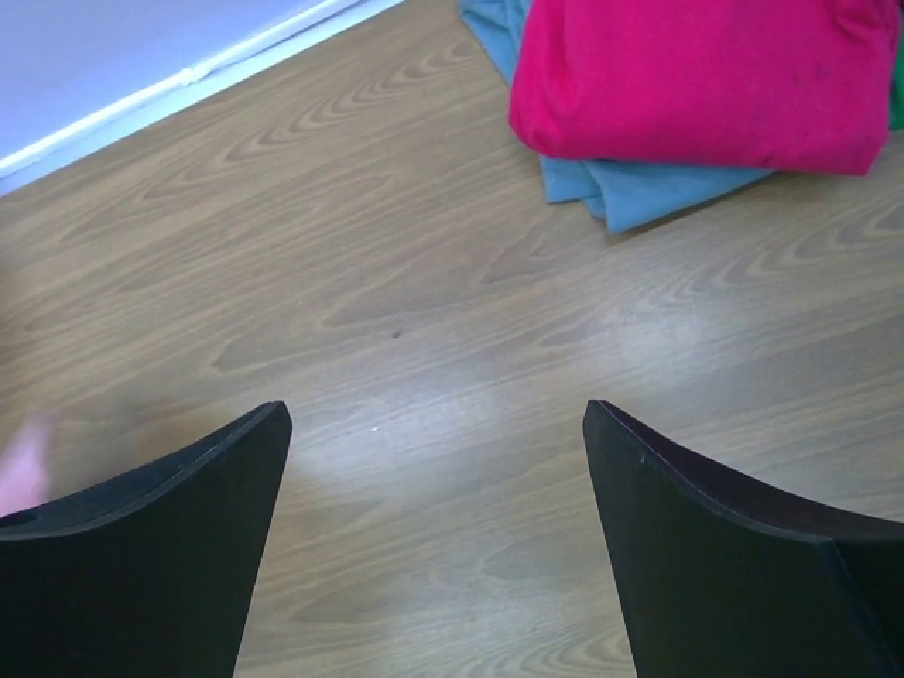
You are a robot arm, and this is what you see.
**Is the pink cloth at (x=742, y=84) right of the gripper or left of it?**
right

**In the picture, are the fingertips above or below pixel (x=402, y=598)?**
In the picture, the fingertips are above pixel (x=402, y=598).

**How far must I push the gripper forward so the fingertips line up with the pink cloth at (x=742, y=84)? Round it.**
Something like 0.22 metres.

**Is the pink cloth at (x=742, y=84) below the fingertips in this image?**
No.

